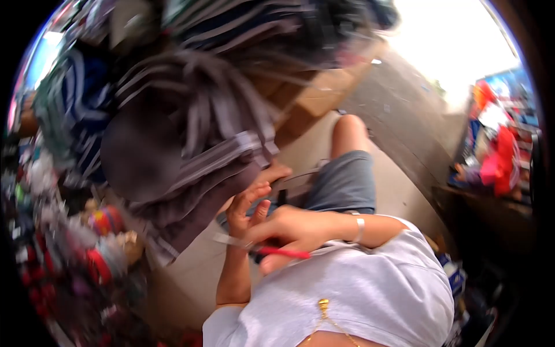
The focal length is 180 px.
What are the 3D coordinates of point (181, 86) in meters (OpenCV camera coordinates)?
(-0.137, -0.133, 0.218)

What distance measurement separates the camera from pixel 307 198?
52.6cm

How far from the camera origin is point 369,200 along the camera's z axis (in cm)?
46.7

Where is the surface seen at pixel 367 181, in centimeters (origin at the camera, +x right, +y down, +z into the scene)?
(27.7, 1.9, 46.6)

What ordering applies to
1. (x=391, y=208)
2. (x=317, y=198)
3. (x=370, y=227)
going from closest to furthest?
1. (x=370, y=227)
2. (x=317, y=198)
3. (x=391, y=208)

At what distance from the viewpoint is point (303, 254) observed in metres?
0.216

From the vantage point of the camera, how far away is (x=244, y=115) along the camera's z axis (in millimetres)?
243

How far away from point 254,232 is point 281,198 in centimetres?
37.9

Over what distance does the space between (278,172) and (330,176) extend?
1.344 ft

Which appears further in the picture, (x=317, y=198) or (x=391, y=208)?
(x=391, y=208)

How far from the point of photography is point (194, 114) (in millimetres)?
219

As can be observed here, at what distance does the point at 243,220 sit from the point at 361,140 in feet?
1.462

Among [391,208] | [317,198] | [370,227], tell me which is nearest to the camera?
[370,227]

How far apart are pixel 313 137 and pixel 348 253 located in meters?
0.837

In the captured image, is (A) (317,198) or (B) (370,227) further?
(A) (317,198)

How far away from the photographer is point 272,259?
0.193m

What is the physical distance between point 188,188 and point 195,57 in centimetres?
19.6

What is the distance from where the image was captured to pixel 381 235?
0.844 ft

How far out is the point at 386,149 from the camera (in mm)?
932

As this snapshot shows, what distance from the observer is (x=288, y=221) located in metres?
0.221

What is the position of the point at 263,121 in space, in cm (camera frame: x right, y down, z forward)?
(-1.3, -7.8, 24.8)

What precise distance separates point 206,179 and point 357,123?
0.500 meters
